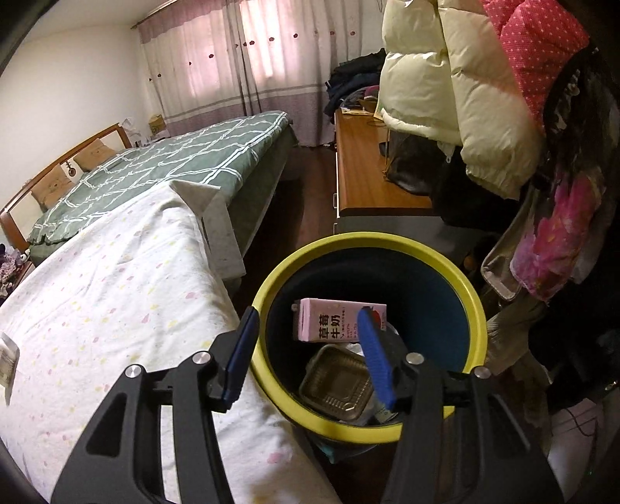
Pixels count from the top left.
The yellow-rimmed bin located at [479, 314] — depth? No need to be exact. Approx. 7 in.
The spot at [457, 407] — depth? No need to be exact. Approx. 2 in.
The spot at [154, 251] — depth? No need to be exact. Approx. 9 in.
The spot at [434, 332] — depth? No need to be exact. Approx. 10 in.
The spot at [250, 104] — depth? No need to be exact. Approx. 95 in.
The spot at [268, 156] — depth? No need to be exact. Approx. 53 in.
